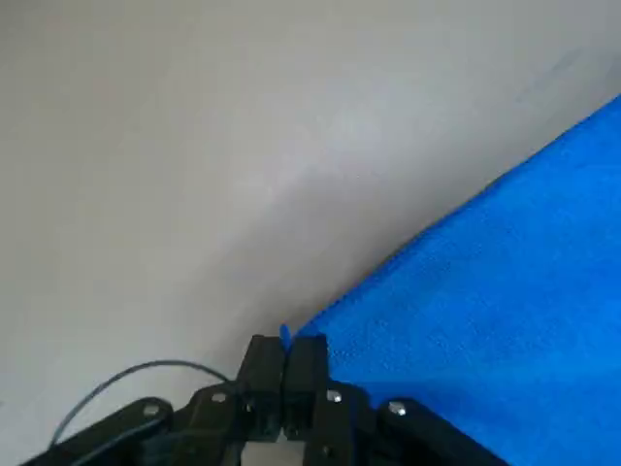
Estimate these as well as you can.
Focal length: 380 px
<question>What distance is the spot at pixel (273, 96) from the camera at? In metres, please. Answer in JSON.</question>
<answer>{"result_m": 0.220}</answer>
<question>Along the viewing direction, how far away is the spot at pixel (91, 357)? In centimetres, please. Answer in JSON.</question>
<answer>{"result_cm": 24.8}</answer>
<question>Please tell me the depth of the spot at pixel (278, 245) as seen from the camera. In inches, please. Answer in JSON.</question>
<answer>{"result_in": 9.0}</answer>
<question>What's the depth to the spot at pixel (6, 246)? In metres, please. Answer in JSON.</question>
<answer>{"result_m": 0.246}</answer>
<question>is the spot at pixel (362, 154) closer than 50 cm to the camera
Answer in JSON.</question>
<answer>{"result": true}</answer>
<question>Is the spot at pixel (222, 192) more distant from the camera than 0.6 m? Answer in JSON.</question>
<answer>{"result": false}</answer>
